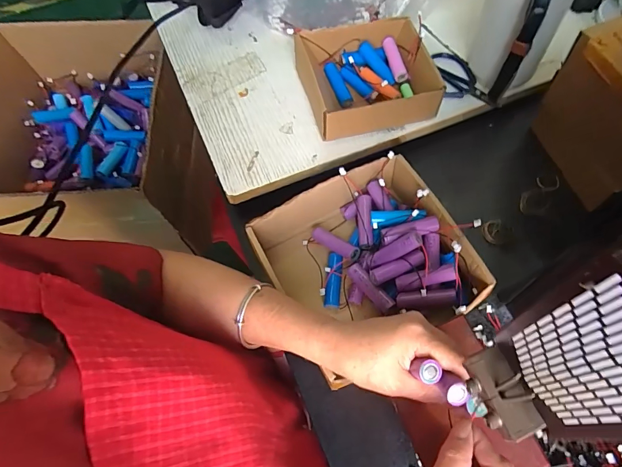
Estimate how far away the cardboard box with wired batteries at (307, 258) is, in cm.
44.3
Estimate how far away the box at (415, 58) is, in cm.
50.9
